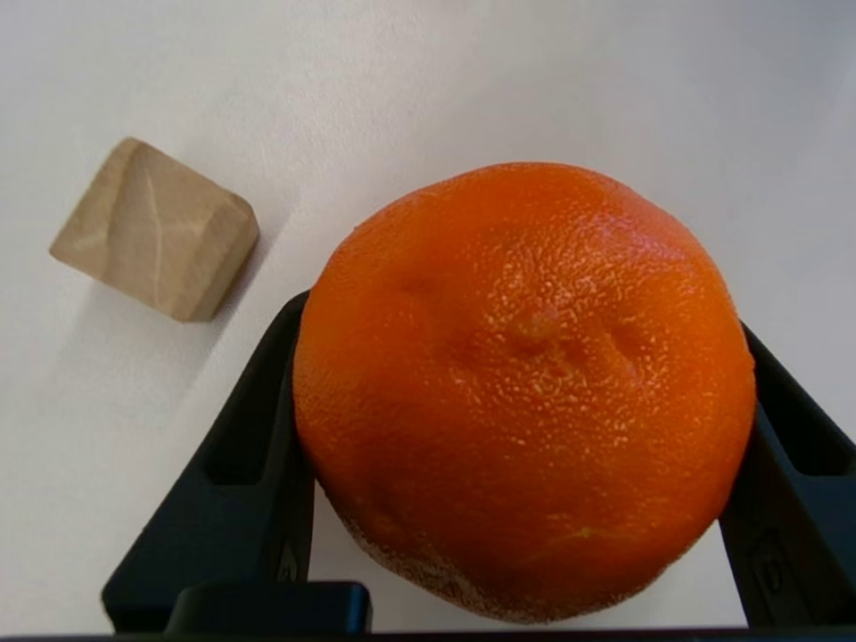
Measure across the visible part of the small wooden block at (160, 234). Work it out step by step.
True span ≈ 2.5 cm
Edges: (125, 294), (197, 172)
Span in the image = sqrt((197 - 125)^2 + (294 - 172)^2) = 142 px
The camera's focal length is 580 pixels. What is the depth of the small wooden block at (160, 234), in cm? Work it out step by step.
Distance from the camera = focal length * true span / span in the image = 580 * 2.5 / 142 = 10.2 cm
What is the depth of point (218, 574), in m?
0.064
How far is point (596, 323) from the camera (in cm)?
6.9
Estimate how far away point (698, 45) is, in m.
0.158
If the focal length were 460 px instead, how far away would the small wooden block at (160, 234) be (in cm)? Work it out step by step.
Distance from the camera = focal length * true span / span in the image = 460 * 2.5 / 142 = 8.1 cm
